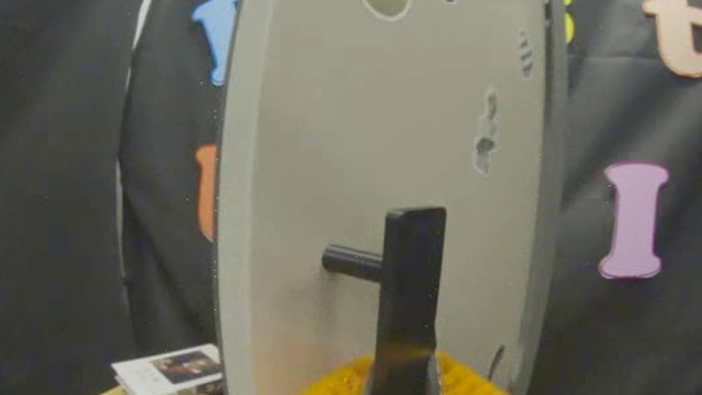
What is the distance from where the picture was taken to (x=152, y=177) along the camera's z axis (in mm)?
1074

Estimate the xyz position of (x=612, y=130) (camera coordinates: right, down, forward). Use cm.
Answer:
(56.3, -16.7, 78.4)

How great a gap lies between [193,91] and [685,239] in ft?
4.228

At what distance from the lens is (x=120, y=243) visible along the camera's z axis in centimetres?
109.4

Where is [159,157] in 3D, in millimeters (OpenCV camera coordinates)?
(-526, -119, 1070)

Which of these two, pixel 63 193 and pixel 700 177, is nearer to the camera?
pixel 700 177

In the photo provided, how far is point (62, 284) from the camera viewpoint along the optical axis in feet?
3.021

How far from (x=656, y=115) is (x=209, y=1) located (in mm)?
1213

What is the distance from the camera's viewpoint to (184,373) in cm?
77.7

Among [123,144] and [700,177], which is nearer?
[700,177]

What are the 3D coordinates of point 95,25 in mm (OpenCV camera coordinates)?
(-733, -535, 931)

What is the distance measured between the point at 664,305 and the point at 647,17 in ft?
2.583

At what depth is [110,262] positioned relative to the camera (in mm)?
1049

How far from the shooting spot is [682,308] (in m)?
0.730

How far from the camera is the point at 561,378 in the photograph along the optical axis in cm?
85.4

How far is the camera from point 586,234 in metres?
0.822

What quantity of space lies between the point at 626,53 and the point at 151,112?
1225mm

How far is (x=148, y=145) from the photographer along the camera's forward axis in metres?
1.076

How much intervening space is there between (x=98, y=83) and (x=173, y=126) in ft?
0.904

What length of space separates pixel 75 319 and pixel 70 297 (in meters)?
0.070

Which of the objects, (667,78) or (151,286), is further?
(151,286)
